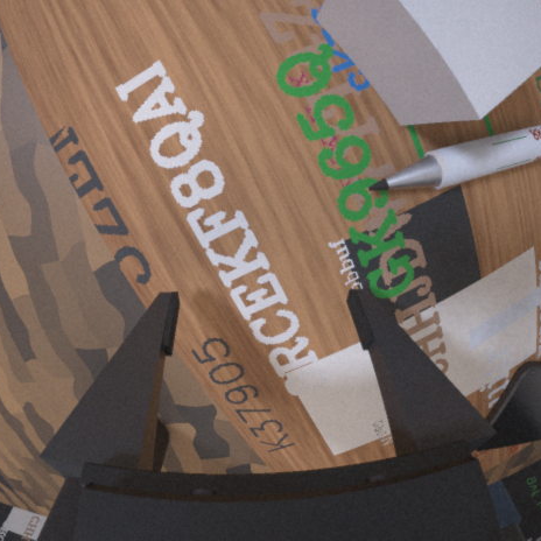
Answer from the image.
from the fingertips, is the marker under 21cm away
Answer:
Yes.
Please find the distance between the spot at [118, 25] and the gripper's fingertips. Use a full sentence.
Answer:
The distance from the fingertips to the spot at [118, 25] is 11.6cm.
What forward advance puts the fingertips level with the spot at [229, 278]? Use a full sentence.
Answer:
The forward distance from the fingertips along the approach axis to the spot at [229, 278] is 1.2cm.
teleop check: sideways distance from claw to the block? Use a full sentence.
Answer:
Measured left/right from the fingertips, the block sits 3.6cm to the right.
